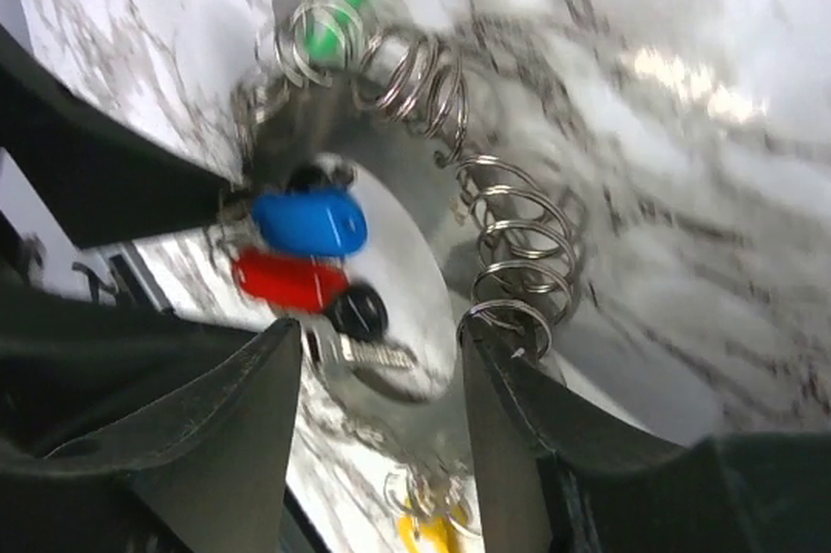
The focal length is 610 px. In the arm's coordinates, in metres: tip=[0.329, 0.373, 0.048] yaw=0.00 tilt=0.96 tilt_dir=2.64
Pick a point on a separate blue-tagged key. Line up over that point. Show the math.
Separate blue-tagged key: at (315, 223)
Spot straight below the gripper: (466, 289)
Error right in the picture ~ -0.059 m
Error up in the picture ~ 0.003 m
Picture right, in the arm's axes = (cos(yaw), sin(yaw)) = (cos(0.00), sin(0.00)) = (1.000, 0.000)
Picture up, in the arm's axes = (-sin(yaw), cos(yaw)) = (0.000, 1.000)
Move = error right * picture right + error up * picture up = -0.059 * (1.000, 0.000) + 0.003 * (0.000, 1.000) = (-0.059, 0.003) m
Target = tip + move = (0.329, 0.373) + (-0.059, 0.003) = (0.270, 0.376) m
Length of the move = sqrt((-0.059)**2 + 0.003**2) = 0.059 m
Already lined up (within 0.02 m)? 0.059 >= 0.02, so no
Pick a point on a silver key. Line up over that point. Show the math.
Silver key: at (329, 349)
Spot straight below the gripper: (466, 289)
Error right in the picture ~ -0.067 m
Error up in the picture ~ -0.054 m
Picture right, in the arm's axes = (cos(yaw), sin(yaw)) = (cos(0.00), sin(0.00)) = (1.000, 0.000)
Picture up, in the arm's axes = (-sin(yaw), cos(yaw)) = (0.000, 1.000)
Move = error right * picture right + error up * picture up = -0.067 * (1.000, 0.000) + (-0.054) * (0.000, 1.000) = (-0.067, -0.054) m
Target = tip + move = (0.329, 0.373) + (-0.067, -0.054) = (0.262, 0.319) m
Length of the move = sqrt((-0.067)**2 + (-0.054)**2) = 0.086 m
Already lined up (within 0.02 m)? 0.086 >= 0.02, so no
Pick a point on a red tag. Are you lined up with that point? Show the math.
Red tag: at (301, 284)
Spot straight below the gripper: (466, 289)
Error right in the picture ~ -0.069 m
Error up in the picture ~ -0.024 m
Picture right, in the arm's axes = (cos(yaw), sin(yaw)) = (cos(0.00), sin(0.00)) = (1.000, 0.000)
Picture up, in the arm's axes = (-sin(yaw), cos(yaw)) = (0.000, 1.000)
Move = error right * picture right + error up * picture up = -0.069 * (1.000, 0.000) + (-0.024) * (0.000, 1.000) = (-0.069, -0.024) m
Target = tip + move = (0.329, 0.373) + (-0.069, -0.024) = (0.260, 0.349) m
Length of the move = sqrt((-0.069)**2 + (-0.024)**2) = 0.073 m
Lined up (within 0.02 m)? 0.073 >= 0.02, so no
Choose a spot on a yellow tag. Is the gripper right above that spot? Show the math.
Yellow tag: at (433, 546)
Spot straight below the gripper: (466, 289)
Error right in the picture ~ -0.011 m
Error up in the picture ~ -0.115 m
Picture right, in the arm's axes = (cos(yaw), sin(yaw)) = (cos(0.00), sin(0.00)) = (1.000, 0.000)
Picture up, in the arm's axes = (-sin(yaw), cos(yaw)) = (0.000, 1.000)
Move = error right * picture right + error up * picture up = -0.011 * (1.000, 0.000) + (-0.115) * (0.000, 1.000) = (-0.011, -0.115) m
Target = tip + move = (0.329, 0.373) + (-0.011, -0.115) = (0.318, 0.258) m
Length of the move = sqrt((-0.011)**2 + (-0.115)**2) = 0.116 m
Lined up (within 0.02 m)? 0.116 >= 0.02, so no
